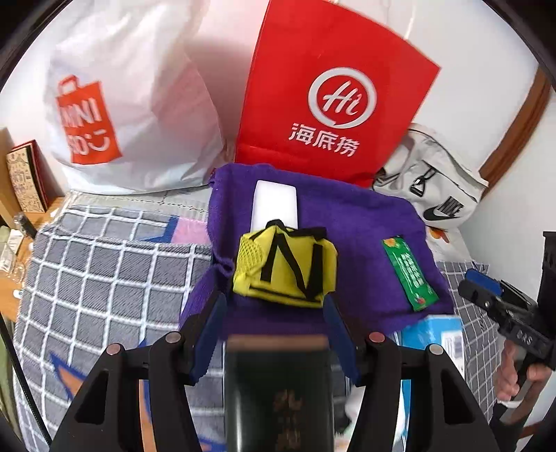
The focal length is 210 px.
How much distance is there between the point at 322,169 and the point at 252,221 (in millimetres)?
145

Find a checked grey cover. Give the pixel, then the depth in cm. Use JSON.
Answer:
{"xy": [104, 278], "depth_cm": 17.5}

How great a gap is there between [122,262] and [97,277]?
0.121 feet

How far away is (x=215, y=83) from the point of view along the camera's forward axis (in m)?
0.25

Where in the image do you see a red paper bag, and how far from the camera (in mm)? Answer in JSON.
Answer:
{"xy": [330, 101], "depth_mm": 210}

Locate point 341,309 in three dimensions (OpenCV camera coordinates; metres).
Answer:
(0.032, 0.032, 0.095)

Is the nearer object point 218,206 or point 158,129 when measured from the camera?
point 158,129

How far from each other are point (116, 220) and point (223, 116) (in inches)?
8.50

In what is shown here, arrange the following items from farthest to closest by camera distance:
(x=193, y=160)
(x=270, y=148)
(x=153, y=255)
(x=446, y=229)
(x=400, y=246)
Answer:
(x=446, y=229) > (x=400, y=246) > (x=270, y=148) > (x=193, y=160) > (x=153, y=255)

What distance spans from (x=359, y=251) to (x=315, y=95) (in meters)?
0.21

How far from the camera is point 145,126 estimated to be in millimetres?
143

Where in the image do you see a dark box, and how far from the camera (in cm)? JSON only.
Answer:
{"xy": [278, 389], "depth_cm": 12.0}

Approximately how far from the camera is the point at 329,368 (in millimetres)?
139

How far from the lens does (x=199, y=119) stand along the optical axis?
7.86 inches

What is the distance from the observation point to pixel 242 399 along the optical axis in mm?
112

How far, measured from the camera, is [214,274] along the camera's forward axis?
0.590 feet

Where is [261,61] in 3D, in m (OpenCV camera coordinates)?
(-0.014, -0.197, 0.172)

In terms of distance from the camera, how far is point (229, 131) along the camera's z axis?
28.8 cm

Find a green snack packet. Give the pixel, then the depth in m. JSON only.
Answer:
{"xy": [408, 273], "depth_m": 0.282}

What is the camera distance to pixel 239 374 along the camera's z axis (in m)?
0.12

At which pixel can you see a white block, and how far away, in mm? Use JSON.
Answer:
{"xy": [275, 205], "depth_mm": 243}

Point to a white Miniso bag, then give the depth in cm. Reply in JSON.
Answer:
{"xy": [122, 104], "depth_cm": 11.5}

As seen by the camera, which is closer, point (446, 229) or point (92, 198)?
point (92, 198)
